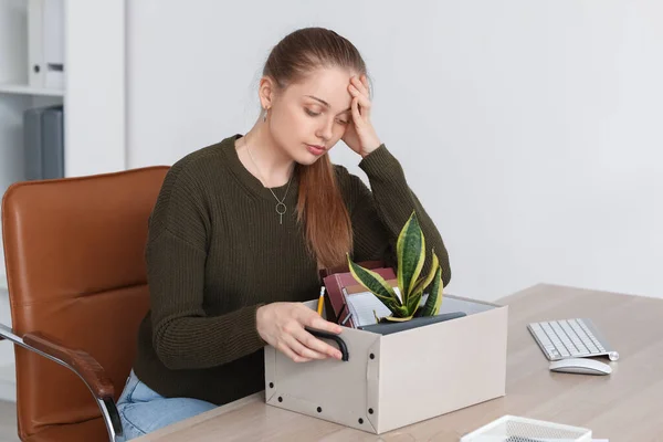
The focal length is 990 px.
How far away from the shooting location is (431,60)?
313 cm

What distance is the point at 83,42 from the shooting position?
11.3ft

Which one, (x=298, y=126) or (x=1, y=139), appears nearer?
(x=298, y=126)

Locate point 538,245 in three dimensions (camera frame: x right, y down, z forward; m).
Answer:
(0.64, 0.08, 3.06)

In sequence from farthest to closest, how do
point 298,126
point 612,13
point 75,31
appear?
point 75,31 > point 612,13 > point 298,126

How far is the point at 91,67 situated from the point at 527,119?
1539 millimetres

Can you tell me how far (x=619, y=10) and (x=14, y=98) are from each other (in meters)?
2.17

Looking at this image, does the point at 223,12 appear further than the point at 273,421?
Yes

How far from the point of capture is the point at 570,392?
5.38 feet

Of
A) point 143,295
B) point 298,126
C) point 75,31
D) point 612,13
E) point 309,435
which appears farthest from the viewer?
point 75,31

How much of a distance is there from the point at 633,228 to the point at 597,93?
41cm

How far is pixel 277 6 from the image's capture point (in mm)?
3377

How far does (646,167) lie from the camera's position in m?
2.87

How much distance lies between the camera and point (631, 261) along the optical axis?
2.92 metres

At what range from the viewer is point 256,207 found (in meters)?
1.85

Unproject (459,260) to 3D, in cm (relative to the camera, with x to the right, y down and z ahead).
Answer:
(41, 13, 319)

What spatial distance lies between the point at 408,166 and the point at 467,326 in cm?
176

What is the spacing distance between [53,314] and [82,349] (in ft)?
0.32

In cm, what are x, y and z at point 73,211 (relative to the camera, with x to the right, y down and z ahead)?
(-54, -2, 206)

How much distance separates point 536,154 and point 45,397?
5.47ft

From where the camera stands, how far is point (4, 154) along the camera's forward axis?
3.64m

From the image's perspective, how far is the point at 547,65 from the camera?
9.73 feet
